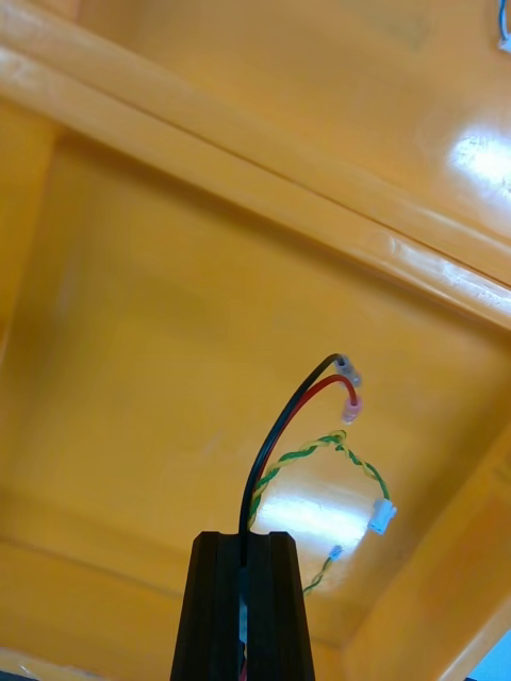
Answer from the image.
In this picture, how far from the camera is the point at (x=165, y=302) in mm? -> 235 millimetres
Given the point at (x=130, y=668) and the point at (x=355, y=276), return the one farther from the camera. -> the point at (x=130, y=668)
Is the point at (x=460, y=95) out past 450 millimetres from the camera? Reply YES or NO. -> NO
